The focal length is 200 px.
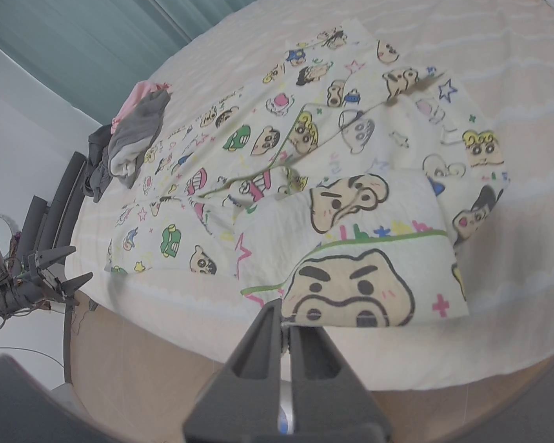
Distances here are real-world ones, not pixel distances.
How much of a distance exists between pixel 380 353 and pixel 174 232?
264 mm

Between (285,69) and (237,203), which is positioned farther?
(285,69)

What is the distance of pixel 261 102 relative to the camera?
28.7 centimetres

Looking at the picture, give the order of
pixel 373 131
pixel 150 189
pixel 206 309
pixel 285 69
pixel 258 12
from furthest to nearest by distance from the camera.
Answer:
pixel 258 12 > pixel 150 189 > pixel 285 69 > pixel 206 309 > pixel 373 131

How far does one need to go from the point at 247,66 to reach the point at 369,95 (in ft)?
1.05

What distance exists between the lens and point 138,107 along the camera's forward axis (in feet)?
1.57

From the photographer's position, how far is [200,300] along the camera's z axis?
0.755ft

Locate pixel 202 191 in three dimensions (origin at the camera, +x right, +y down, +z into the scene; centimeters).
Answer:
(-10.8, -4.1, 28.1)

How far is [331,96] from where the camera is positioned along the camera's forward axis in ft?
0.69

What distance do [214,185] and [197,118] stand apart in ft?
0.67

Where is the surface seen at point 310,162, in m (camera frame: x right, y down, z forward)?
(0.038, -0.066, 0.219)

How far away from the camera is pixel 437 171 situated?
145mm

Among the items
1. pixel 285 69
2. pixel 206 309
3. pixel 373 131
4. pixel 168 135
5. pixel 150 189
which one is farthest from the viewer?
pixel 168 135

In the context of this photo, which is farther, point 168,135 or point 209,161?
point 168,135

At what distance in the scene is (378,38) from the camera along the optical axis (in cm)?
21.7

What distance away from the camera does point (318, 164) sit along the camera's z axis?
21.2 cm

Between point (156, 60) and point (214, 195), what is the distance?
1853mm

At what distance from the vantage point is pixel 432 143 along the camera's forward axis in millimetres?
149

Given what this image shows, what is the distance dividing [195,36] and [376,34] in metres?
1.57

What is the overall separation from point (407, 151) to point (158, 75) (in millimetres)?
1445

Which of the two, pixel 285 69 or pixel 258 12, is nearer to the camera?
pixel 285 69

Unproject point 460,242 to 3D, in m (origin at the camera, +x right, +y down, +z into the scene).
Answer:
(0.137, 0.020, 0.120)

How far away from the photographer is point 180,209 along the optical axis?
0.27m
